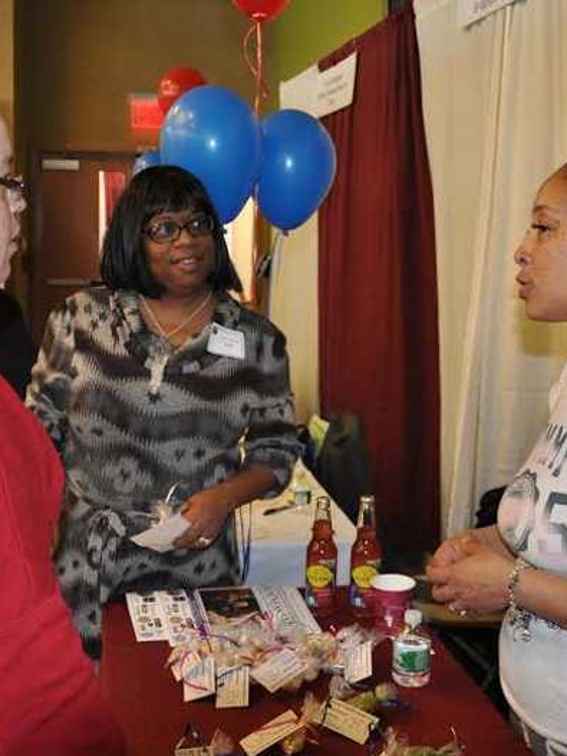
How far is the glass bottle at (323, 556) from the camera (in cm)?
165.2
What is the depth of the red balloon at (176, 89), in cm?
453.9
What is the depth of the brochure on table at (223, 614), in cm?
164.2
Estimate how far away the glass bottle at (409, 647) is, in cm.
134.6
